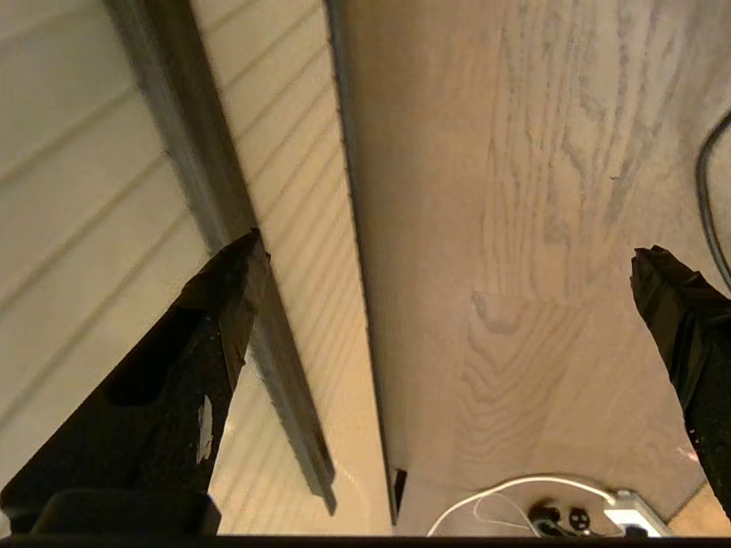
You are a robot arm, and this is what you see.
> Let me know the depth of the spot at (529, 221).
Around 18 inches.
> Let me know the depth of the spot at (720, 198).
Around 15 inches.
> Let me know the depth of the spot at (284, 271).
Around 11 inches.
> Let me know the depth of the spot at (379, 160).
Around 18 inches.
